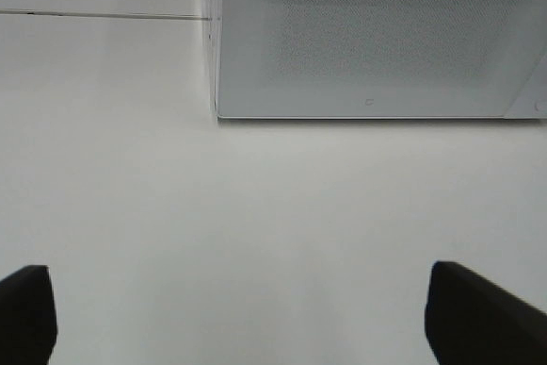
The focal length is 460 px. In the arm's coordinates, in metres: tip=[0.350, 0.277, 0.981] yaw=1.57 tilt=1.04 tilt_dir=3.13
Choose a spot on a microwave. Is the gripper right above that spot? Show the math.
Microwave: at (368, 47)
Where the gripper would land: below the image
Gap right in the image ≈ 0.126 m
Gap up in the image ≈ 0.323 m
Image right, in the arm's axes = (cos(yaw), sin(yaw)) = (cos(1.57), sin(1.57)) = (0.001, 1.000)
Image up, in the arm's axes = (-sin(yaw), cos(yaw)) = (-1.000, 0.001)
Move = gap right * image right + gap up * image up = 0.126 * (0.001, 1.000) + 0.323 * (-1.000, 0.001) = (-0.323, 0.126) m
Goal = tip + move = (0.350, 0.277) + (-0.323, 0.126) = (0.027, 0.403) m
Length of the move = sqrt((-0.323)^2 + 0.126^2) = 0.347 m
Lined up (within 0.02 m)? 0.347 >= 0.02, so no
